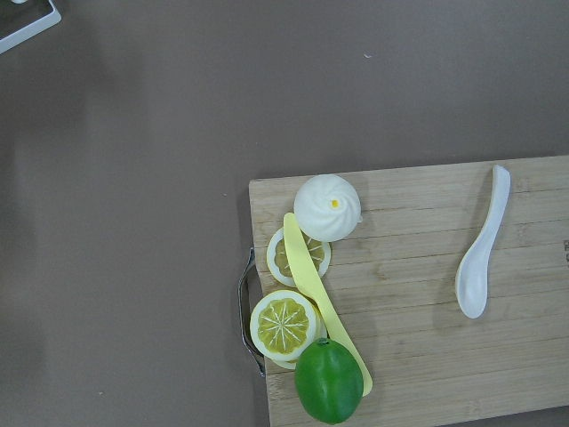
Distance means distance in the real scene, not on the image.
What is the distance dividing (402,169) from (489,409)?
0.235 meters

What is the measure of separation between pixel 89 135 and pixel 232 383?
263 mm

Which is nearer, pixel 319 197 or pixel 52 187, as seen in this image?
pixel 319 197

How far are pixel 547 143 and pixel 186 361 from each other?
418 mm

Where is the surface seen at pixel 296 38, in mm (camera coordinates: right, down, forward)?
(12, -177, 413)

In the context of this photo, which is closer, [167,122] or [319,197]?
[319,197]

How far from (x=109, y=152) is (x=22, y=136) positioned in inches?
3.13

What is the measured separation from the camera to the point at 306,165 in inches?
15.75

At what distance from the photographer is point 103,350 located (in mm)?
365

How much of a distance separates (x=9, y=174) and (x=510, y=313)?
480mm

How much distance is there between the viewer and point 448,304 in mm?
383

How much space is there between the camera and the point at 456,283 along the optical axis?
379 mm

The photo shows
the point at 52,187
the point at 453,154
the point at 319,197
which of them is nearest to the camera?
the point at 319,197

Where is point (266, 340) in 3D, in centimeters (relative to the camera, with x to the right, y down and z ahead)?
(-1.6, 10.4, 34.8)

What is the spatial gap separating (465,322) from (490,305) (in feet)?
0.097

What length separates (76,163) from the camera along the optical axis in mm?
380

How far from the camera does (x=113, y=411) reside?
14.16 inches

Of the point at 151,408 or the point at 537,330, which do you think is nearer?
the point at 151,408

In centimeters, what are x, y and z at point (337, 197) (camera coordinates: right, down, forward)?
(4.4, -1.5, 34.4)

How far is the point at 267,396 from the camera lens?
373 millimetres

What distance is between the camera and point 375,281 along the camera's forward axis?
379 mm

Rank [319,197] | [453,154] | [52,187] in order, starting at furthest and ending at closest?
[453,154], [52,187], [319,197]

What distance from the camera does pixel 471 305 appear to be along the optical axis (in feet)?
1.235
